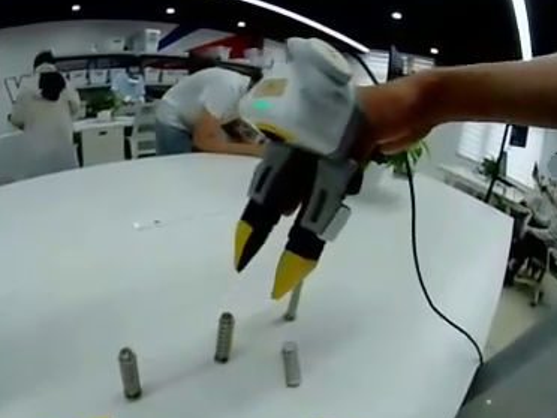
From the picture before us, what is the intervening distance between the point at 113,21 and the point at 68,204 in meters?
5.848

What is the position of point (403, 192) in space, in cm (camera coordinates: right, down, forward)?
(51.5, -8.8, 124.0)

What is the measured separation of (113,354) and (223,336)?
0.120 metres

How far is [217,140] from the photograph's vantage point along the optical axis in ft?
4.397

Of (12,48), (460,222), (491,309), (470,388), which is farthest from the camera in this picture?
(12,48)

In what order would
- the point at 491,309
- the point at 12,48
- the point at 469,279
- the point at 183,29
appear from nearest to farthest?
the point at 491,309 < the point at 469,279 < the point at 12,48 < the point at 183,29

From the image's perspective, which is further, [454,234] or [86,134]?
[86,134]

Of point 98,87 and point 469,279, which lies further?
point 98,87

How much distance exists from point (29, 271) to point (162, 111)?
4.164 ft

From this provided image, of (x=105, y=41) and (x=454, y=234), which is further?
(x=105, y=41)

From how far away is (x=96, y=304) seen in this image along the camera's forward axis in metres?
0.330

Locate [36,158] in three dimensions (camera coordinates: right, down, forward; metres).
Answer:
(-0.928, -0.264, 0.987)

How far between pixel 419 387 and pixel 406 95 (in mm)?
298

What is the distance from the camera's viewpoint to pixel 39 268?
376 millimetres

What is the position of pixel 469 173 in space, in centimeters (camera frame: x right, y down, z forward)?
(265.6, -64.5, 383.1)

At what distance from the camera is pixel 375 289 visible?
47.8cm

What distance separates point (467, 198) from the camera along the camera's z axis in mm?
1611

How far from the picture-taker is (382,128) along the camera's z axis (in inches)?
9.46

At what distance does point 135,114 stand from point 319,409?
3257mm

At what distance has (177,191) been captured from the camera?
78.7 centimetres

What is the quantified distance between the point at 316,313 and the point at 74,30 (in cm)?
626.5

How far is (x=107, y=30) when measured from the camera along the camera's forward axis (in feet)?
15.036

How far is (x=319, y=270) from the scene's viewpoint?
505mm
